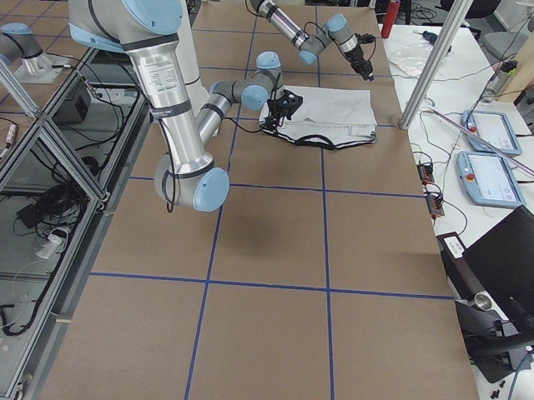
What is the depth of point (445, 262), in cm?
108.3
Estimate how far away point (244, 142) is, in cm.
138.9
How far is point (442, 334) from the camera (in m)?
0.928
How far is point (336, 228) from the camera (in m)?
1.136
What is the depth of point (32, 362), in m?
1.617
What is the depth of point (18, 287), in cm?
173.5
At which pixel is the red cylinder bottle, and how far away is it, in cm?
(392, 12), 197.0 cm
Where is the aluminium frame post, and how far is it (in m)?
(458, 13), 1.014 m
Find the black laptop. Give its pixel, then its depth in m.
(502, 260), 0.867 m
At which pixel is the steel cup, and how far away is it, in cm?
(483, 300), 105.5 cm
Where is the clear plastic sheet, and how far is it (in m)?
(412, 56), 1.970 m
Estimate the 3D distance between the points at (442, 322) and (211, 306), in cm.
71.8
